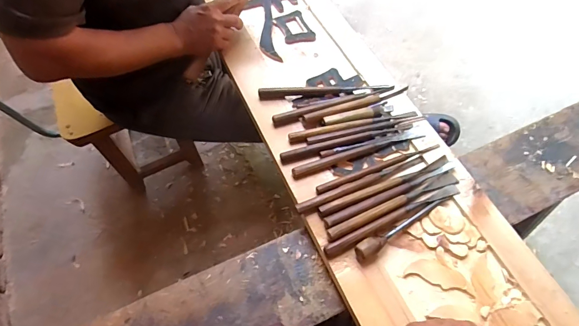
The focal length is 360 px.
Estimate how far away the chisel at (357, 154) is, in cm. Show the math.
Endpoints: (292, 174), (417, 132)
Real size ~ 23.9 cm
Size in pixels = sqrt((417 - 292)**2 + (174 - 132)**2) = 132 px
Distance = focal length * real size / size in pixels = 360 * 23.9 / 132 = 65.2 cm
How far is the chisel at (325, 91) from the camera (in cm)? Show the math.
Endpoints: (258, 93), (393, 87)
Real size ~ 27.5 cm
Size in pixels = sqrt((393 - 258)**2 + (93 - 87)**2) = 135 px
Distance = focal length * real size / size in pixels = 360 * 27.5 / 135 = 73.3 cm
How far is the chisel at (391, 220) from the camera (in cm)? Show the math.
Endpoints: (326, 253), (456, 186)
Real size ~ 23.8 cm
Size in pixels = sqrt((456 - 326)**2 + (253 - 186)**2) = 146 px
Distance = focal length * real size / size in pixels = 360 * 23.8 / 146 = 58.7 cm
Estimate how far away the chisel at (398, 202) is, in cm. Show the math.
Endpoints: (327, 231), (451, 173)
Real size ~ 22.5 cm
Size in pixels = sqrt((451 - 327)**2 + (231 - 173)**2) = 137 px
Distance = focal length * real size / size in pixels = 360 * 22.5 / 137 = 59.1 cm
